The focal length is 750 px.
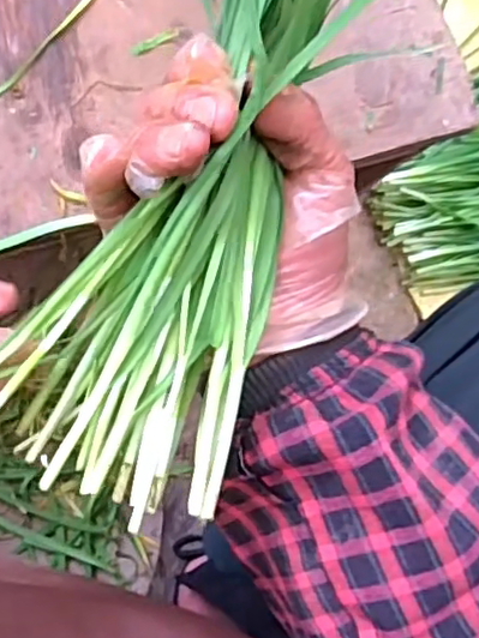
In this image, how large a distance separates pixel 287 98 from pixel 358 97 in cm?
26.6

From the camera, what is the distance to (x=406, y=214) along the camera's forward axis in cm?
76.9

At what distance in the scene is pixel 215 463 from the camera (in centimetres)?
25.9

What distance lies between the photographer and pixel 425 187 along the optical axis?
768 mm

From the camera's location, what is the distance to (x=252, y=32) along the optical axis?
0.841 feet

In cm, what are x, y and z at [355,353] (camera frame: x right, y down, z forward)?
(4.6, 1.4, 32.1)

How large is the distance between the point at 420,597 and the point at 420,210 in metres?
0.53

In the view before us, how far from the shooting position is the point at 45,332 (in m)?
0.25

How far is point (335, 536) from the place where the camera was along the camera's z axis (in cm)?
30.4

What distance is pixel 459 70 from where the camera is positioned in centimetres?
52.7

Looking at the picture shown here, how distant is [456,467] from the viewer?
0.32 meters

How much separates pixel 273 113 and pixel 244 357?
86mm

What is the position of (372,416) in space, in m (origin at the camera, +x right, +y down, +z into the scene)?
(0.048, 0.037, 0.295)

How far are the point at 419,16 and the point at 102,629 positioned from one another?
0.44 meters

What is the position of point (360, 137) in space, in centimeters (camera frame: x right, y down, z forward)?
(7.7, -12.0, 51.1)

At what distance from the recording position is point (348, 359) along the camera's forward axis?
318 mm
